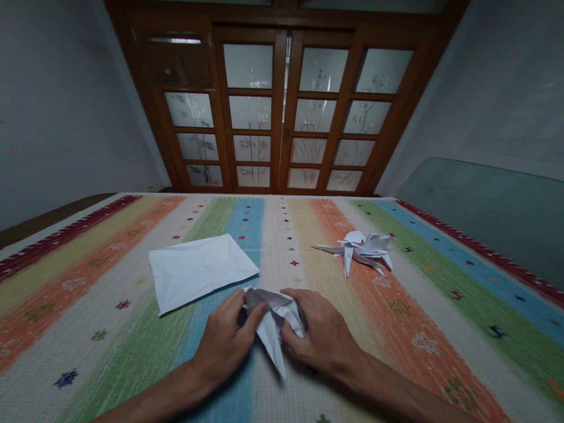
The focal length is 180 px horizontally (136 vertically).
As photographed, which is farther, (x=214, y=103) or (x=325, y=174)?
(x=325, y=174)

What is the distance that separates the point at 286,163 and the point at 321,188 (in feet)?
2.119

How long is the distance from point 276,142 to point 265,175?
521 millimetres

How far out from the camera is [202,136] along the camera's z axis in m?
1.971

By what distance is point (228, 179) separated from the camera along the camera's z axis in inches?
91.87

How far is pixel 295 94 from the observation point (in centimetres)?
169.6

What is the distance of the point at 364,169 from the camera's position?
7.628ft

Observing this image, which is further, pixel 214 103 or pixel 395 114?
pixel 395 114

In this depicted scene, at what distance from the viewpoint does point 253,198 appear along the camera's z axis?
0.847m

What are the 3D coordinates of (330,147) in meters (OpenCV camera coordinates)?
(0.537, -0.949, 2.065)

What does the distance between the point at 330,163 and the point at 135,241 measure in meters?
2.161

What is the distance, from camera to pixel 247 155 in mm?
2121

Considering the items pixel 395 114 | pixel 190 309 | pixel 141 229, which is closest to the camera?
pixel 190 309

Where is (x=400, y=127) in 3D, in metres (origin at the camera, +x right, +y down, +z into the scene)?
(1.255, -1.183, 1.985)

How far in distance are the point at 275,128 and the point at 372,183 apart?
1530 mm

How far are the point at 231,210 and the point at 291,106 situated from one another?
1742mm

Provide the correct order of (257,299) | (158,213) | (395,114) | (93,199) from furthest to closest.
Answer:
1. (395,114)
2. (93,199)
3. (158,213)
4. (257,299)

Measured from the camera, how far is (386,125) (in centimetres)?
201.0

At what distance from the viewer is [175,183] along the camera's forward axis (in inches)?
89.32

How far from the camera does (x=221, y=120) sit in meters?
1.805

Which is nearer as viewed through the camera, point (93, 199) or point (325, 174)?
point (93, 199)

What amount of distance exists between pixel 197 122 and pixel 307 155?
1262 millimetres

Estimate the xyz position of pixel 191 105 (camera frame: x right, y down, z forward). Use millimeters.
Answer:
(-877, -1364, 1750)
